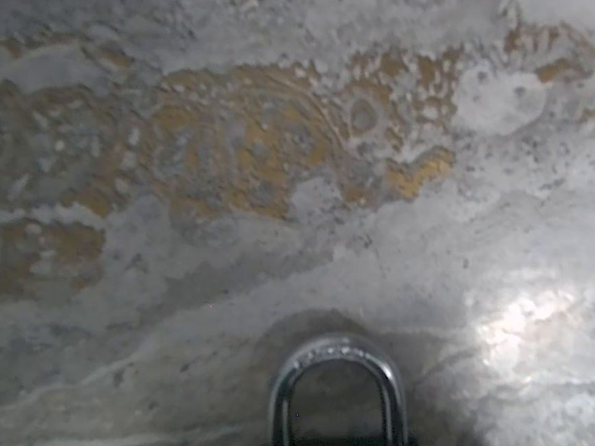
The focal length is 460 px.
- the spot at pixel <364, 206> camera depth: 0.088 m
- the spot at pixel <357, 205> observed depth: 0.089 m
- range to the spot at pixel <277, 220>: 0.091 m
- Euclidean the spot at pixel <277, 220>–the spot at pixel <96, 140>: 0.036 m
